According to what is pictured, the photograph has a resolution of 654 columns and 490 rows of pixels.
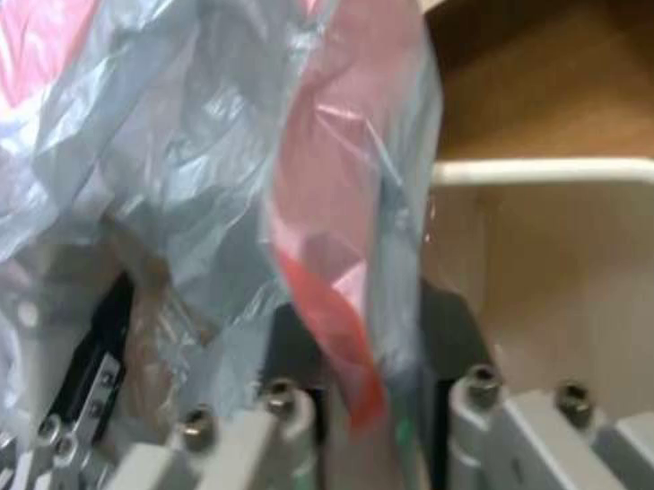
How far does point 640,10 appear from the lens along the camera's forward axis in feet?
1.54

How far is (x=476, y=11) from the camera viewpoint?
63.7 centimetres

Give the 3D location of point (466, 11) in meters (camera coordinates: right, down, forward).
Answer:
(0.208, -0.262, 0.650)

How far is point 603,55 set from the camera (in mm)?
478

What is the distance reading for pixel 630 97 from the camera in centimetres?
44.3

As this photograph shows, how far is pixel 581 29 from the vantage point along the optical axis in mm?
510

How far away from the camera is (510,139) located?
1.696 ft

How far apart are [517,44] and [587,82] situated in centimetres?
11.2

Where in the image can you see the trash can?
(616, 286)

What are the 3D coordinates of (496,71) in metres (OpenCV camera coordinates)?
(0.222, -0.171, 0.570)

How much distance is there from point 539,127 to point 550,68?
0.216ft

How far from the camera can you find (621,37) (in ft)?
1.55

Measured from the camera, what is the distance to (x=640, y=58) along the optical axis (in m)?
0.45
